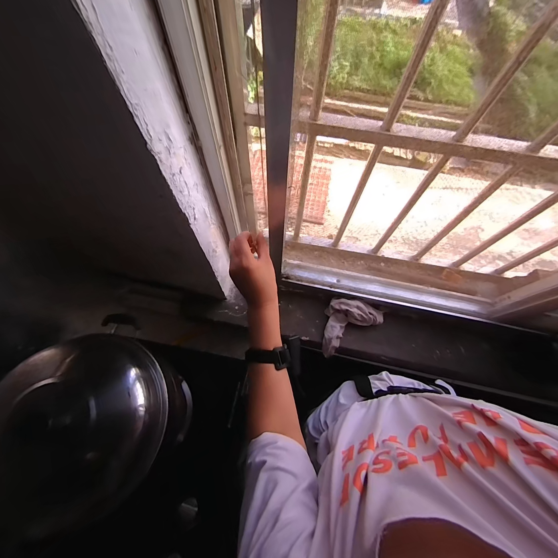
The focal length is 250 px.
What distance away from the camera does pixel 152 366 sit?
45.4 centimetres

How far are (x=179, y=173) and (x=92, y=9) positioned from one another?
0.504 ft

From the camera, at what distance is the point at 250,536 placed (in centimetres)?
25.4

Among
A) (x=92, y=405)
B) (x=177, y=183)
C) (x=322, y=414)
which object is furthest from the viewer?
(x=322, y=414)

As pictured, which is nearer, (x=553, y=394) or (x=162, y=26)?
(x=162, y=26)

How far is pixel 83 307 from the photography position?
0.698m

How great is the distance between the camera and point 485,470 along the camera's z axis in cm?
19.6

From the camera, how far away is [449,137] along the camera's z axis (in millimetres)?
394

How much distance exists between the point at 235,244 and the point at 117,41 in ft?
0.847

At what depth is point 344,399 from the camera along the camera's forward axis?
20.02 inches

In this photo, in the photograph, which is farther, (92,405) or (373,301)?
(373,301)

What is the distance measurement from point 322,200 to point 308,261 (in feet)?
0.757

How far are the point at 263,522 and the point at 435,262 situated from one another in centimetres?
71.7

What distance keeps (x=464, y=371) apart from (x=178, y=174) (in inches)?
30.18

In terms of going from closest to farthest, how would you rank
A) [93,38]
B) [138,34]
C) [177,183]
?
[93,38], [138,34], [177,183]

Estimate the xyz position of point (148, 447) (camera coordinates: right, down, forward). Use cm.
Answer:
(-21.5, 27.7, 40.5)

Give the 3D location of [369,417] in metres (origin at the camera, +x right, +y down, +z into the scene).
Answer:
(0.139, 0.212, 0.377)

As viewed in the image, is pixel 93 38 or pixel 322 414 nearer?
pixel 93 38

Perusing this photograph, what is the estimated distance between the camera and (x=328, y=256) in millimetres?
737

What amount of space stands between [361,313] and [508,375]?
0.417m

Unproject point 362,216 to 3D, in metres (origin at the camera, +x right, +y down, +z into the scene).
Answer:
(0.269, -0.201, 0.796)

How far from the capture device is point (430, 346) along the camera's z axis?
0.643 meters

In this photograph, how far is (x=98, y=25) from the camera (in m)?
0.171
